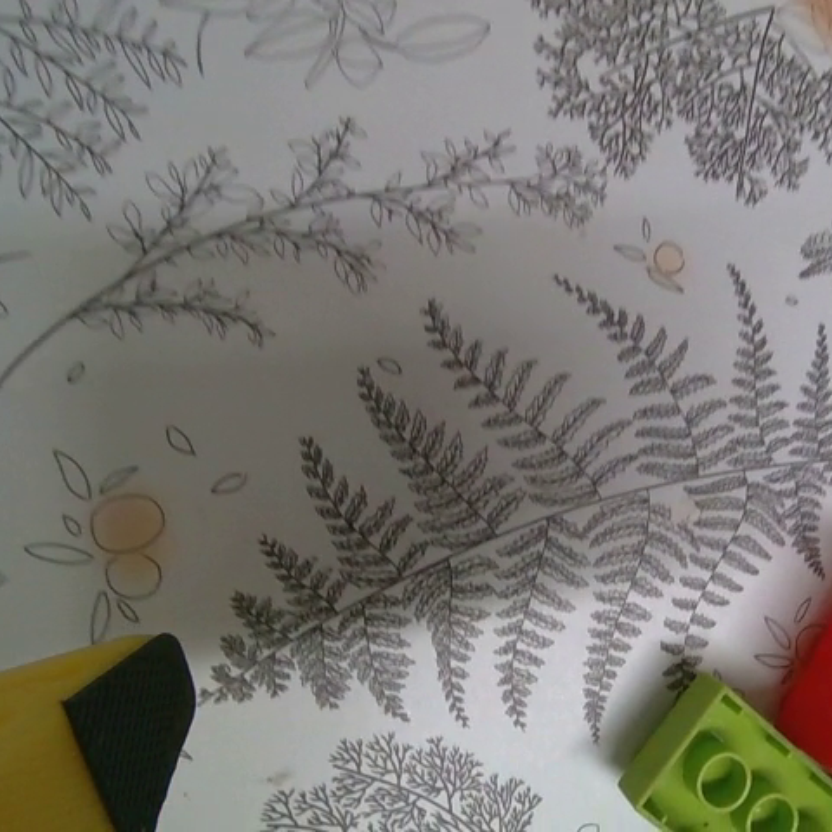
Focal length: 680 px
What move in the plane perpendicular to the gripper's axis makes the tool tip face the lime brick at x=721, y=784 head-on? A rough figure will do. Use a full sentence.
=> Move 4 centimetres right and 6 centimetres down to align with the lime brick at x=721, y=784.
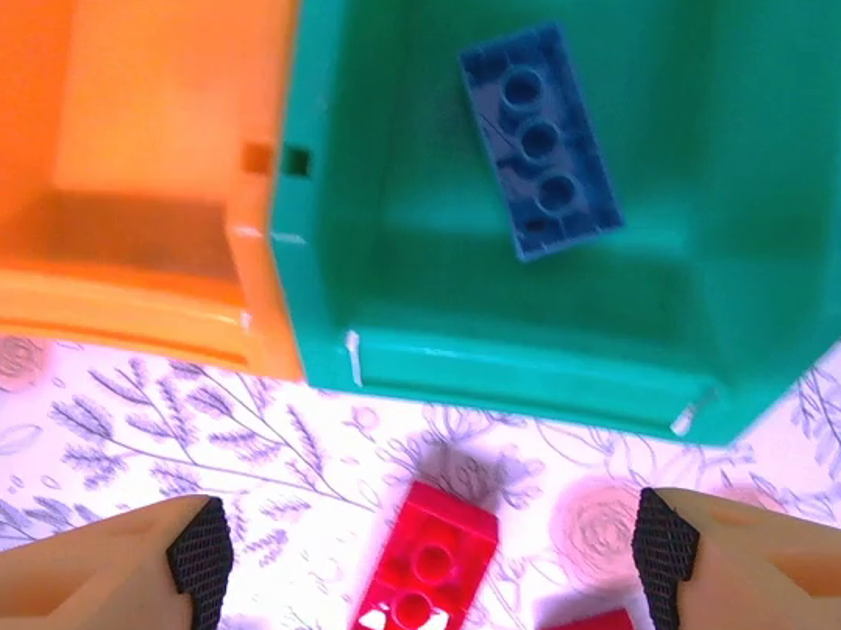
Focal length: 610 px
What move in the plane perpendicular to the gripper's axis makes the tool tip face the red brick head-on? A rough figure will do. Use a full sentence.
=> Move 0 centimetres left and 9 centimetres down to align with the red brick.
